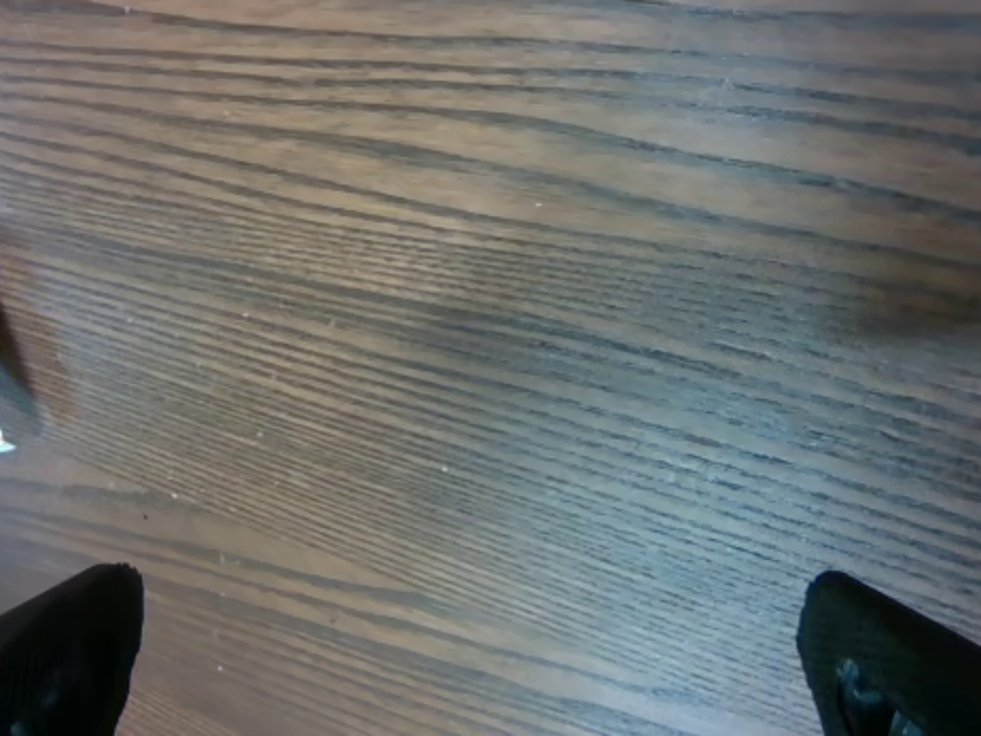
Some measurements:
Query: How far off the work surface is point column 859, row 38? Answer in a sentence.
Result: Its height is 0.0 cm.
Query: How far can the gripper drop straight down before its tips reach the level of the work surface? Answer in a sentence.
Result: I'd estimate 6.2 cm.
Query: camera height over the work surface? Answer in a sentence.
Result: It's 12.5 cm up.
